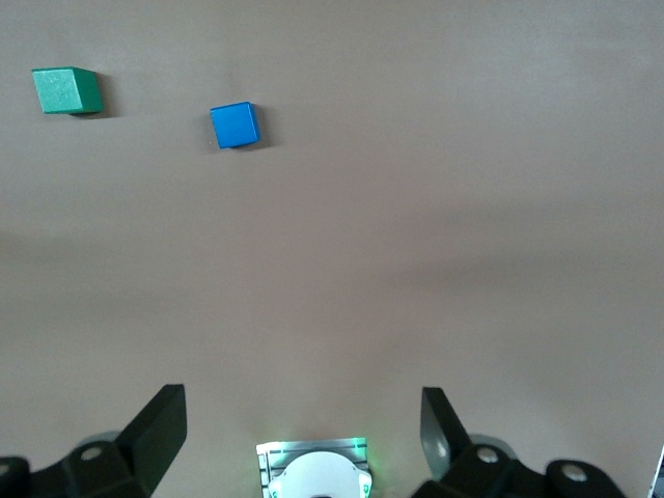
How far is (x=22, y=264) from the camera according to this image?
0.59 m

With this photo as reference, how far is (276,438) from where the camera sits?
70.8cm

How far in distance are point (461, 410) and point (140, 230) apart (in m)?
0.61

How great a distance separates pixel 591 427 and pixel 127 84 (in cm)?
95.7

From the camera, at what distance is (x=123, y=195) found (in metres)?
0.56

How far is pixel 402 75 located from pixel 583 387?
624 millimetres

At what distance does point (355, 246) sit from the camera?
60.9cm

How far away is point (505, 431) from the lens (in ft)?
2.41

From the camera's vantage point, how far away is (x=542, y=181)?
594 millimetres

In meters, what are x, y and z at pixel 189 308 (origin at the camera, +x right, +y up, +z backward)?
(-0.226, -0.090, -0.623)

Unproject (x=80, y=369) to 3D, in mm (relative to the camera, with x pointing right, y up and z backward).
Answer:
(-411, -193, -644)

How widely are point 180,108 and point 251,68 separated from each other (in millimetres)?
110

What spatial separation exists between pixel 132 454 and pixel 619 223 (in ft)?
2.37

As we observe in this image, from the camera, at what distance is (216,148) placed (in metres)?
0.55

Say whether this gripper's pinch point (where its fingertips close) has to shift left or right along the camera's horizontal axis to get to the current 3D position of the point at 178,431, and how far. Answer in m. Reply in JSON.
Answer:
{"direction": "left", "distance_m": 0.046}

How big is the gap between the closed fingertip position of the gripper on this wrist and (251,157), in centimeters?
45.2

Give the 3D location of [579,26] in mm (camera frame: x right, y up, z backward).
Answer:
(329, 301, -534)

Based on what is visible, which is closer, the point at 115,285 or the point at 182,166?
the point at 182,166

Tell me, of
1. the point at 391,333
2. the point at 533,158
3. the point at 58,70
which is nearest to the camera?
the point at 58,70

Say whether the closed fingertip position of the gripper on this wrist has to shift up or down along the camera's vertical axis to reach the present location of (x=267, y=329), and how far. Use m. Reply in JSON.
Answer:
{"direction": "down", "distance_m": 0.066}

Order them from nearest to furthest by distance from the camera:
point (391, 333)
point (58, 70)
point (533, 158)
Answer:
point (58, 70)
point (533, 158)
point (391, 333)

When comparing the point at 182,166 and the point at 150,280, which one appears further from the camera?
the point at 150,280

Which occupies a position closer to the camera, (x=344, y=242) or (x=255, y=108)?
(x=255, y=108)

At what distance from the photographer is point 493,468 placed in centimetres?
9.9

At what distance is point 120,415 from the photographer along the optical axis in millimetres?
675

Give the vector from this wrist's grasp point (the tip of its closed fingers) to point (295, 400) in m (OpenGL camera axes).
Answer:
(-0.057, -0.198, -0.523)

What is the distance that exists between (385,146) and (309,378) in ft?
1.29
